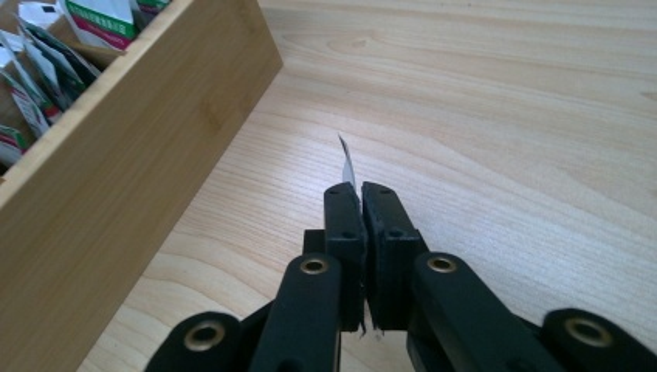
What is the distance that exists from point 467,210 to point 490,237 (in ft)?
0.05

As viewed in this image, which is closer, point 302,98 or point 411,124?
point 411,124

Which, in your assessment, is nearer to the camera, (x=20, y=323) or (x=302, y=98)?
(x=20, y=323)

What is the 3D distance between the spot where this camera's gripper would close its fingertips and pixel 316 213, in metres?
0.06

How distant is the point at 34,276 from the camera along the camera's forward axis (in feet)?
0.43

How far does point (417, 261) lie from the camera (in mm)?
72

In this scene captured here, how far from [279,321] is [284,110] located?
175 millimetres

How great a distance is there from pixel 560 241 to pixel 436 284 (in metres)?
0.11

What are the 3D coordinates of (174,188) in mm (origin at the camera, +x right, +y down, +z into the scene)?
(-83, 1, 181)

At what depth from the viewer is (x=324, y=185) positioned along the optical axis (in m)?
0.18

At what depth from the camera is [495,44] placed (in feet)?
0.67

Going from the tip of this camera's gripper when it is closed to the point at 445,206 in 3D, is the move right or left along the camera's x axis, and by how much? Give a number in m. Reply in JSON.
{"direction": "right", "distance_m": 0.047}

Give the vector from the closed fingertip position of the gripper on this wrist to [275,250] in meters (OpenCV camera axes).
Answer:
(-0.035, 0.023, 0.056)

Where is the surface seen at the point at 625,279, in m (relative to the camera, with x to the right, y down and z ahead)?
(0.116, 0.036, 0.130)

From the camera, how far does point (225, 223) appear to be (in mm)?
182

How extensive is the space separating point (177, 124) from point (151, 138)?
0.052 feet

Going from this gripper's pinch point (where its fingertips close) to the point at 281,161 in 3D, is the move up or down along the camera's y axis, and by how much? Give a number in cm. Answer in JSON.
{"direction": "up", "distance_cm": 2.3}

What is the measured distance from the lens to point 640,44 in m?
0.18

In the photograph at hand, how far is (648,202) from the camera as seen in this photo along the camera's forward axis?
0.14 metres

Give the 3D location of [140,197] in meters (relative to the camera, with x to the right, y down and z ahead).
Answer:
(-0.092, 0.005, 0.164)

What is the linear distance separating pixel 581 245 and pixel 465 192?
0.165 feet

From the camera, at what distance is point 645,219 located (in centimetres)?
13.8

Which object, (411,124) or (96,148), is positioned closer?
(96,148)

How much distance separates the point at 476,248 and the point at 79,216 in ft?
0.56

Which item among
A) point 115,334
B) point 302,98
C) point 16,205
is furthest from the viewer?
point 302,98

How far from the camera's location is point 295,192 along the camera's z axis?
0.18m

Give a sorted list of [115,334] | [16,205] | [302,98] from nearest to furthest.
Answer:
[16,205] < [115,334] < [302,98]
